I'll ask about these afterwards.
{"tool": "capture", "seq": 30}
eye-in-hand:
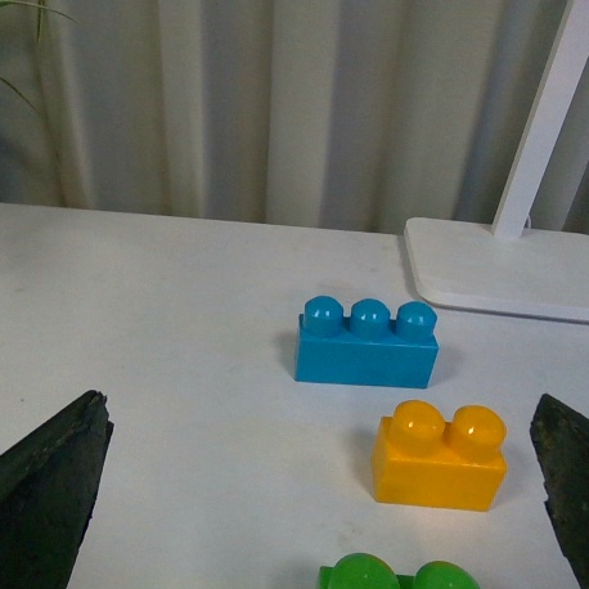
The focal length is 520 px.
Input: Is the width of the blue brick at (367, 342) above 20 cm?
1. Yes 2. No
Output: 2
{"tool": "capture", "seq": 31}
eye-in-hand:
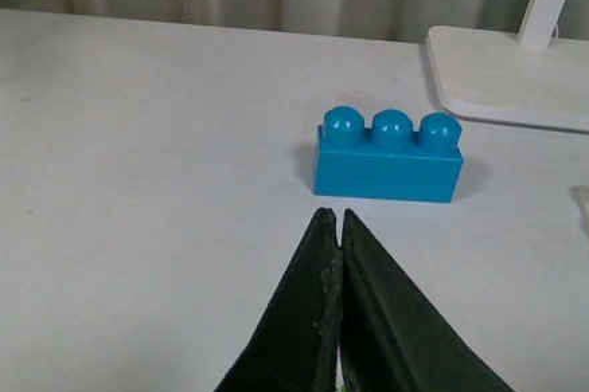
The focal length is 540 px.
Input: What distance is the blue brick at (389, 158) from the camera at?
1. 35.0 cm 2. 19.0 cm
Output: 1
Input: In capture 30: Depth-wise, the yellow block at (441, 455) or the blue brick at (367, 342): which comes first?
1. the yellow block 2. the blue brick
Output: 1
